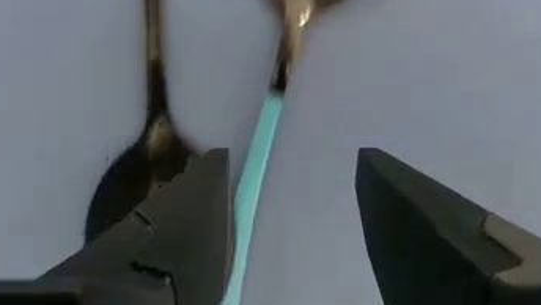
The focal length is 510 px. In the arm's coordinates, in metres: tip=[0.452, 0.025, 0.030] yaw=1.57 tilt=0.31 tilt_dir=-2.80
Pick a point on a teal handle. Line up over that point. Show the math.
Teal handle: pixel (260, 145)
Going straight down, the gripper lands at: (310, 149)
Gap right in the picture ≈ -0.014 m
Gap up in the picture ≈ 0.001 m
Picture right, in the arm's axes = (cos(yaw), sin(yaw)) = (cos(1.57), sin(1.57)) = (0.001, 1.000)
Picture up, in the arm's axes = (-sin(yaw), cos(yaw)) = (-1.000, 0.001)
Move = gap right · picture right + gap up · picture up = -0.014 · (0.001, 1.000) + 0.001 · (-1.000, 0.001) = (-0.001, -0.014) m
Target = tip + move = (0.452, 0.025) + (-0.001, -0.014) = (0.451, 0.011) m
Length of the move = √((-0.001)² + (-0.014)²) = 0.014 m
Lined up already (within 0.02 m)? 0.014 < 0.02, so yes
